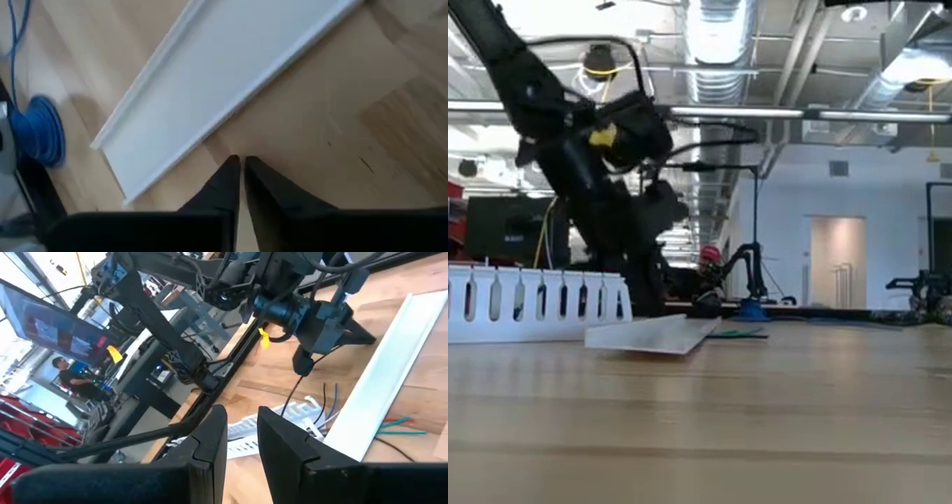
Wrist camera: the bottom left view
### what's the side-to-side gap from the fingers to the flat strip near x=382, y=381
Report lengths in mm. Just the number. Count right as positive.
217

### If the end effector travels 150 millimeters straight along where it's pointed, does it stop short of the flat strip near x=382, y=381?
Yes

